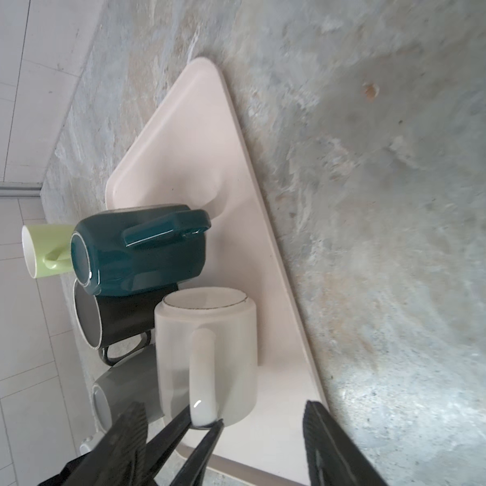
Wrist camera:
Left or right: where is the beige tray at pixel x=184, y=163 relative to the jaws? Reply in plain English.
It's left for the beige tray at pixel x=184, y=163.
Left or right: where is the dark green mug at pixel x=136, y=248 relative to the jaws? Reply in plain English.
It's left for the dark green mug at pixel x=136, y=248.
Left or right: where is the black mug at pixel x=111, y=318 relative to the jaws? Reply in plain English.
It's left for the black mug at pixel x=111, y=318.
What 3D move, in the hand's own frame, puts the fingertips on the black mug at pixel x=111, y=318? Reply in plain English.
Measured from the fingertips in the end effector's frame, the black mug at pixel x=111, y=318 lies 4.7 inches left, 3.6 inches down and 6.5 inches forward.
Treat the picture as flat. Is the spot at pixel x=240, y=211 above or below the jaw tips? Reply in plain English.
In the picture, the spot at pixel x=240, y=211 is above the jaw tips.
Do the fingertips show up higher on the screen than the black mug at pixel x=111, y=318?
No.
